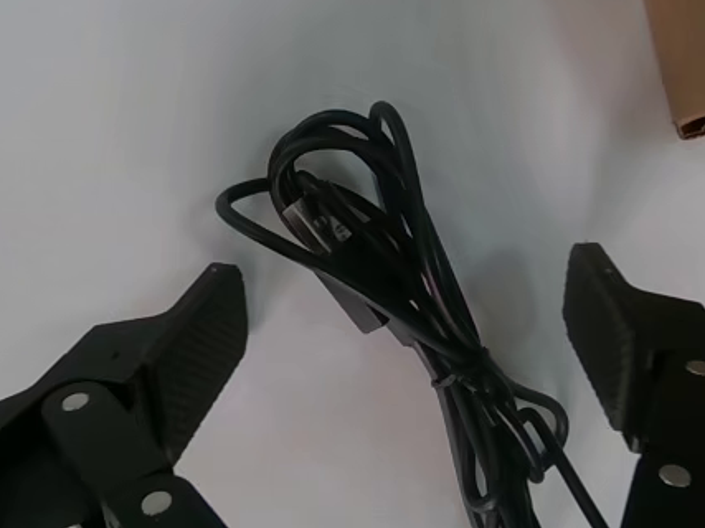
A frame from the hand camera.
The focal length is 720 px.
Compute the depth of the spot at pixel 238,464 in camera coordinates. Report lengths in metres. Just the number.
0.177
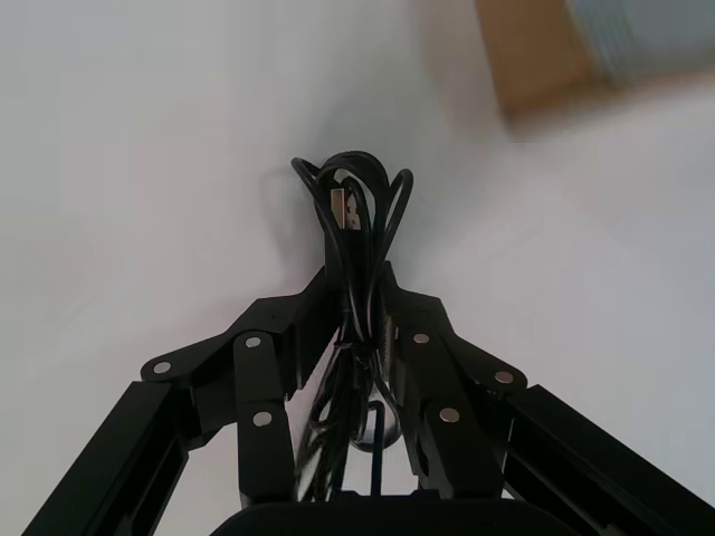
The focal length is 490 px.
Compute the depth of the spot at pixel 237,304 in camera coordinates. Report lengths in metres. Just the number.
0.179
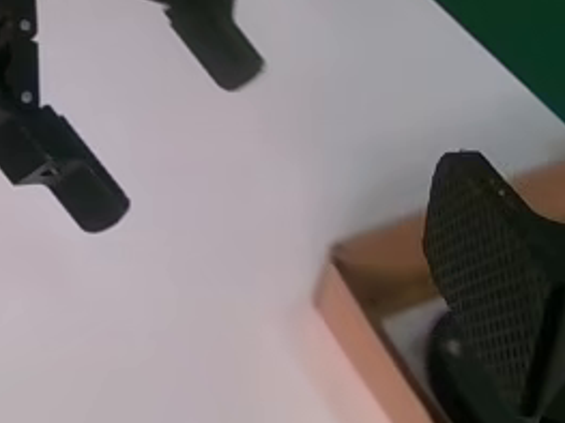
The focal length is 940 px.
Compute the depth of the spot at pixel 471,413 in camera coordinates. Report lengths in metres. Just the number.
0.481
